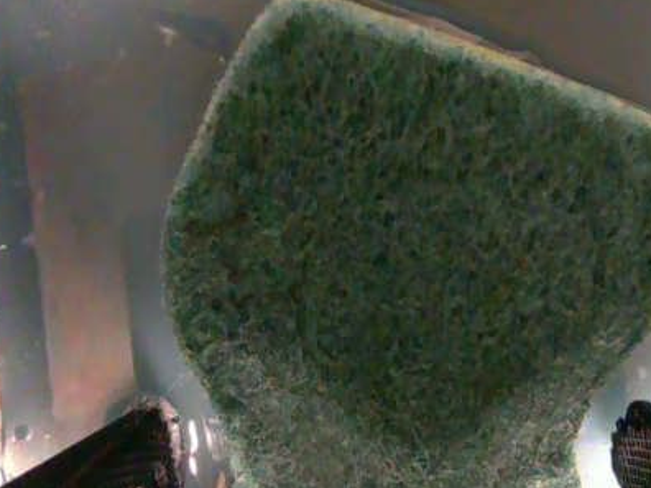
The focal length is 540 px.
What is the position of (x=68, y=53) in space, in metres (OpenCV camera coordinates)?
(-0.035, -0.026, 0.079)

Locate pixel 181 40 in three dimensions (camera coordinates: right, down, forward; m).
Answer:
(-0.020, -0.028, 0.077)

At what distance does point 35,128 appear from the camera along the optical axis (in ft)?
0.269

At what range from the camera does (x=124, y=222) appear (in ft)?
0.281

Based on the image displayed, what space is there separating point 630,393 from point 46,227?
102mm

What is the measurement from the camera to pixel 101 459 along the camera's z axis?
3.04 inches

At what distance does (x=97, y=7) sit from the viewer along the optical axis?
0.076 m

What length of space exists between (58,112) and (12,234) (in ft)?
0.067

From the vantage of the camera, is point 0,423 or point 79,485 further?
point 0,423

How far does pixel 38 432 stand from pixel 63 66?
61mm

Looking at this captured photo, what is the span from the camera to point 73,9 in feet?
0.252

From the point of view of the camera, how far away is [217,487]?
0.332 feet

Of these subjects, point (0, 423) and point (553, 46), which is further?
point (0, 423)

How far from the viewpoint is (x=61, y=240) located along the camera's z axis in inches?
3.43

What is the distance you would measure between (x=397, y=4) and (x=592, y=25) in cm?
2.9

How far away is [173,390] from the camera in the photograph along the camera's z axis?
0.095 m

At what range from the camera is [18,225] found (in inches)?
3.41

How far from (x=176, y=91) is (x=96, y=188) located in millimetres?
19

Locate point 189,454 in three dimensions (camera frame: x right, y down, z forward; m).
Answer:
(-0.024, 0.038, 0.099)

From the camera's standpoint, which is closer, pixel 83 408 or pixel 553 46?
pixel 553 46

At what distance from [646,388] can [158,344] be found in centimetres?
8.6
